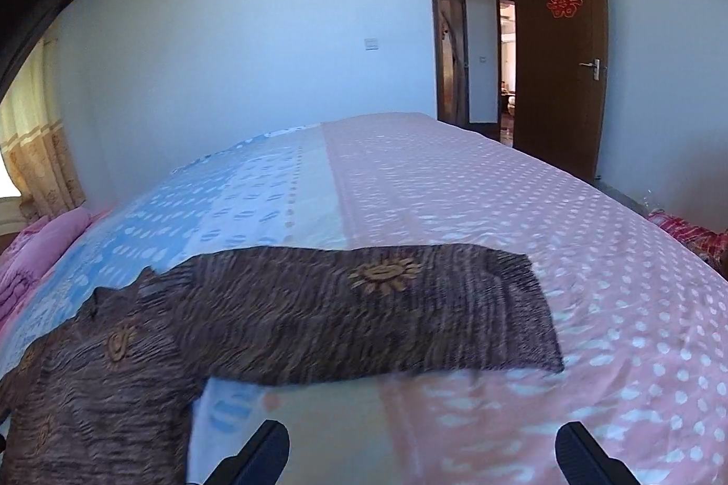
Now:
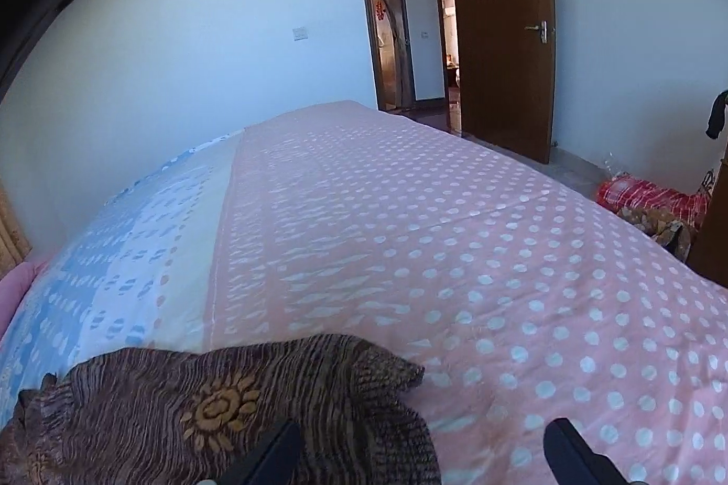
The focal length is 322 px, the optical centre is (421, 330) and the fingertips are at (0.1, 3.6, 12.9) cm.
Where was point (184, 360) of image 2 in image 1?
[336, 252]
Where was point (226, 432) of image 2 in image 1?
[399, 279]
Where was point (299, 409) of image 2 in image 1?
[457, 272]
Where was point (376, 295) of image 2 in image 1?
[493, 230]
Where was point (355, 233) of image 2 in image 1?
[466, 199]
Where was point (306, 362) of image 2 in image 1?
[456, 252]
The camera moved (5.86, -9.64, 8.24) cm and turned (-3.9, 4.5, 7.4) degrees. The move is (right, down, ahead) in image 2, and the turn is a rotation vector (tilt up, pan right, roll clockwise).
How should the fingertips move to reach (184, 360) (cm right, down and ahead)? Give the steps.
Match in image 1: (336, 252)
Lens distortion: too large to triangulate
Estimated depth ≈ 17.8 cm
Right of the camera ≈ -16.5 cm
Down from the camera ≈ 2.1 cm
Offset = (right, down, depth) − fingertips = (-16.5, 2.1, 17.8) − (0.1, 3.6, 12.9) = (-16.6, -1.5, 4.9) cm
Would closing now pinch that exact spot? no
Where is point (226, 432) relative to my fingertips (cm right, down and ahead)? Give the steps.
Match in image 1: (399, 279)
Lens distortion: too large to triangulate
Estimated depth ≈ 13.6 cm
Right of the camera ≈ -9.9 cm
Down from the camera ≈ 5.2 cm
Offset = (right, down, depth) − fingertips = (-9.9, 5.2, 13.6) − (0.1, 3.6, 12.9) = (-10.0, 1.6, 0.7) cm
Would closing now pinch that exact spot? no
